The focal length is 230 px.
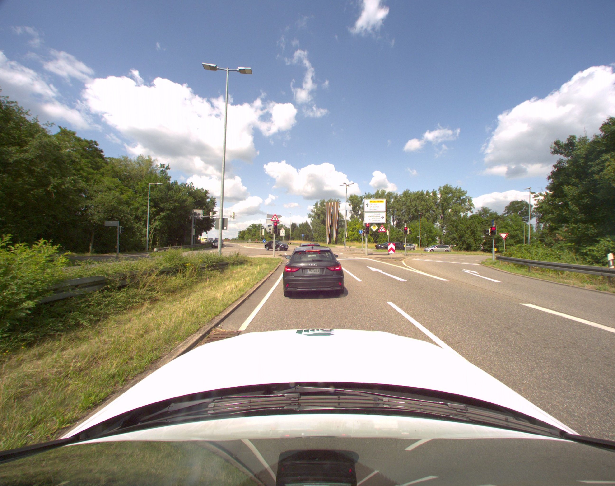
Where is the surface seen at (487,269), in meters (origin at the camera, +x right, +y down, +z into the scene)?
(10.65, 1.65, 13.93)

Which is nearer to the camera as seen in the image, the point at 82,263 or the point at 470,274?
the point at 82,263

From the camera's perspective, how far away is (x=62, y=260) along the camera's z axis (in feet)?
12.0

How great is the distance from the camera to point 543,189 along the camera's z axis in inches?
1290

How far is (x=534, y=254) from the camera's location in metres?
12.9

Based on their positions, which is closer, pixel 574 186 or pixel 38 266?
pixel 38 266

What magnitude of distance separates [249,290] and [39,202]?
2159 centimetres

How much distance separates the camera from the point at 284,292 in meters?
6.11

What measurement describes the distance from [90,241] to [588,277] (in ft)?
119

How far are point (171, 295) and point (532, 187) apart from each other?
124 feet

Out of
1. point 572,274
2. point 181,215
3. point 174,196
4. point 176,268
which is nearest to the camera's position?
point 176,268

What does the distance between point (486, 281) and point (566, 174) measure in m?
21.8

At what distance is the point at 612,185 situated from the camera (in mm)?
12470

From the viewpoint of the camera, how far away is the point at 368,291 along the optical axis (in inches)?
278

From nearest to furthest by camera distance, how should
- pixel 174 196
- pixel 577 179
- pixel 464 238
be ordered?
pixel 577 179 → pixel 174 196 → pixel 464 238

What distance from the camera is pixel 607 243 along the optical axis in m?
13.9

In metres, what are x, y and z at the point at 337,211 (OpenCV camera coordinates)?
(7.13, -8.36, 64.21)

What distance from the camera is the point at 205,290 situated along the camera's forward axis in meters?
6.49

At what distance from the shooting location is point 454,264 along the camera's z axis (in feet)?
52.3

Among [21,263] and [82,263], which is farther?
[82,263]

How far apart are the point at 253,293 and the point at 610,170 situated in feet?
65.6

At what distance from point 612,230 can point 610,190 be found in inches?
260

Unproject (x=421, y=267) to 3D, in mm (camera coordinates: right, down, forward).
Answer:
(6386, 1461, 13428)
